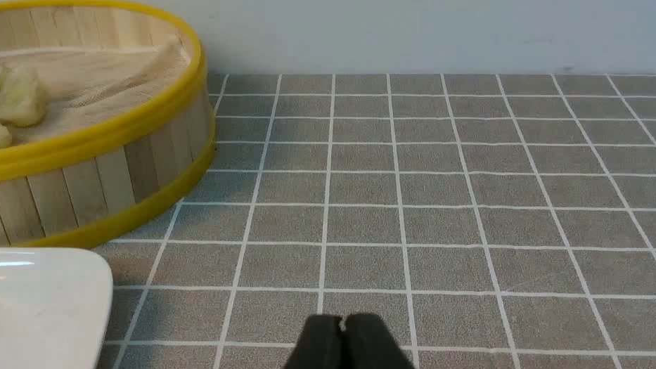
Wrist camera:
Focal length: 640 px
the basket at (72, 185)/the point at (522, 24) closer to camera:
The basket at (72, 185)
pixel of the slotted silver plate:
No slotted silver plate in view
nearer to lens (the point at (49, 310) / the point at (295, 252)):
The point at (49, 310)
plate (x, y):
(36, 327)
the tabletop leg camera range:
Not in view
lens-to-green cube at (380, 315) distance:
No green cube visible
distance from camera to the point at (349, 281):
35 cm
